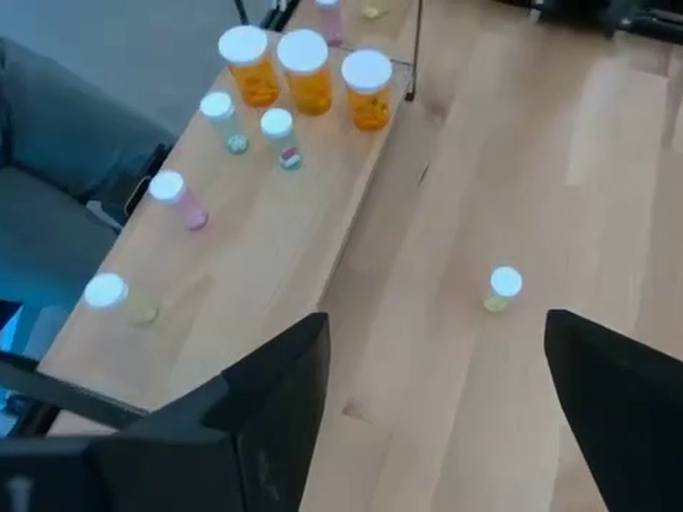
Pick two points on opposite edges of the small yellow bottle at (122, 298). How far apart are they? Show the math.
True span ~ 6.1 cm
Endpoints: (88, 284), (157, 312)
Apparent span = sqrt((157 - 88)**2 + (312 - 284)**2) = 74 px
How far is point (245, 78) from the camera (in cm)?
43.9
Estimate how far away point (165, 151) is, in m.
0.461
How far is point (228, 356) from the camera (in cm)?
37.6
